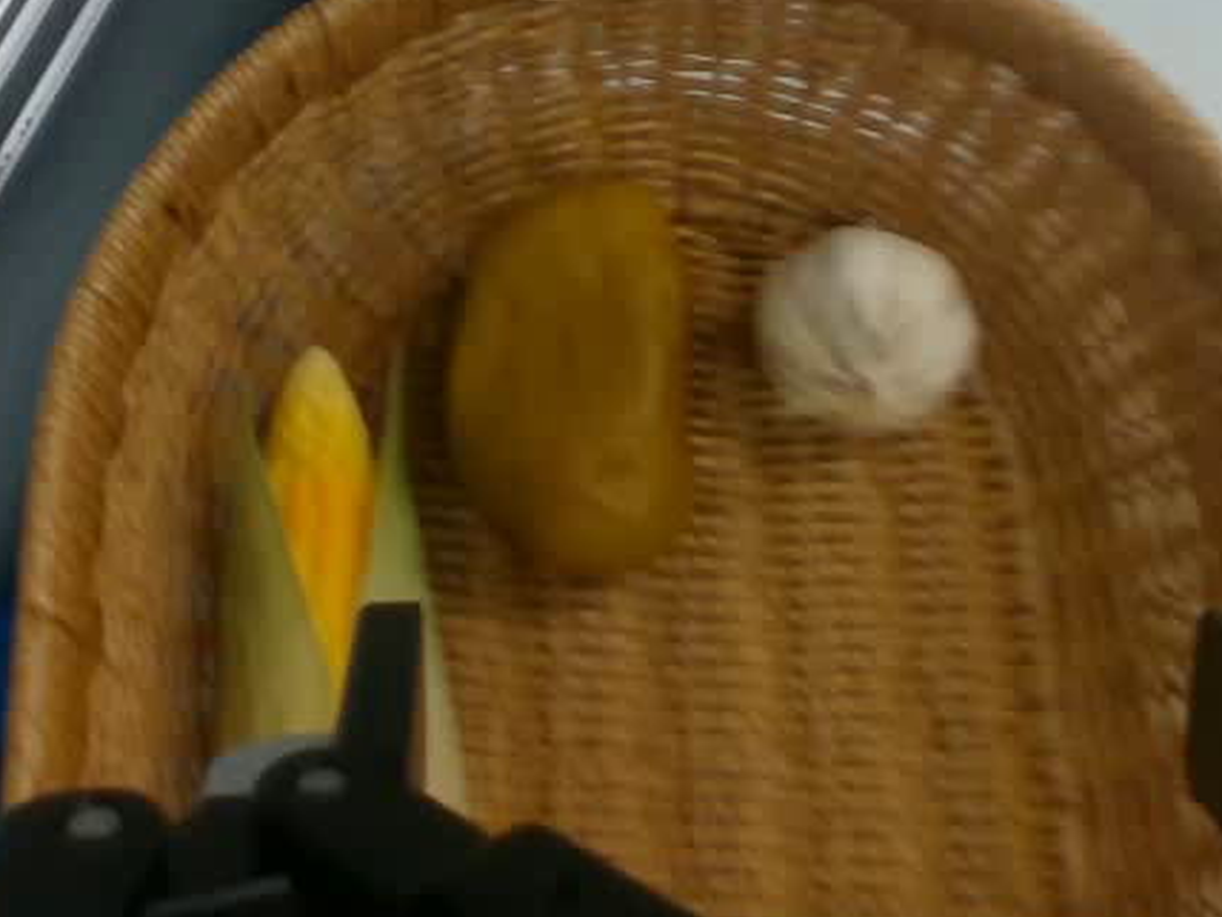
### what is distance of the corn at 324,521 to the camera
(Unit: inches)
14.8 in

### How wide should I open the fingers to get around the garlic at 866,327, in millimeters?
47 mm

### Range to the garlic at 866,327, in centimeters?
37.7 cm

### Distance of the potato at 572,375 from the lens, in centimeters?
37.1 cm

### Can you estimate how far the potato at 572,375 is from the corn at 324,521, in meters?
0.063 m

